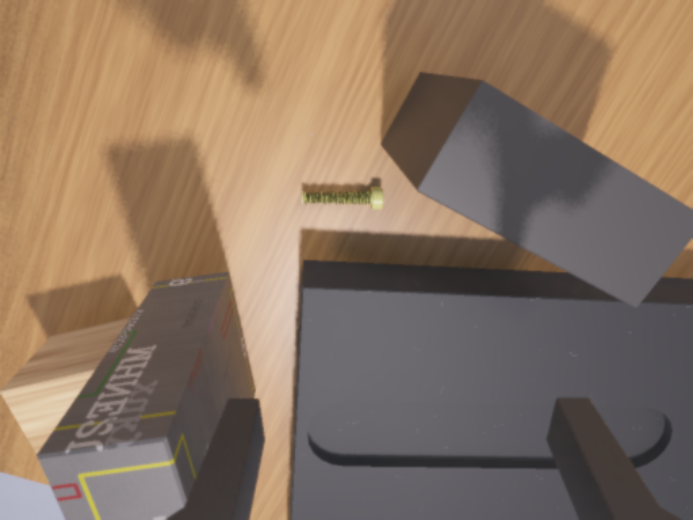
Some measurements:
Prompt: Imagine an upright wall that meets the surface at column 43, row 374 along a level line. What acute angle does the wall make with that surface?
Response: 1°

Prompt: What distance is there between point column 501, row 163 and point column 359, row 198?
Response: 8.4 cm

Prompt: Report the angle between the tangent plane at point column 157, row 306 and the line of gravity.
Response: 0°

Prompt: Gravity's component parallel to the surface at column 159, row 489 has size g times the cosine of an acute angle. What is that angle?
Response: 90°

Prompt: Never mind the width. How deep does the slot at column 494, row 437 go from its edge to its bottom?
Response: 0.6 cm

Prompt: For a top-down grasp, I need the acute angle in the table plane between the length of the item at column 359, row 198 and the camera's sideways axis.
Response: 1°

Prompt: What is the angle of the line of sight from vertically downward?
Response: 22°

